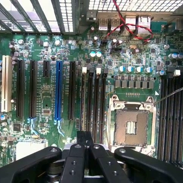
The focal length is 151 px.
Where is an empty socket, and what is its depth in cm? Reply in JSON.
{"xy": [131, 127], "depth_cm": 23.8}
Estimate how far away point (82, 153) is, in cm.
10.0
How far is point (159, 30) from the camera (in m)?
0.231
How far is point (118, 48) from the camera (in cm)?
22.6
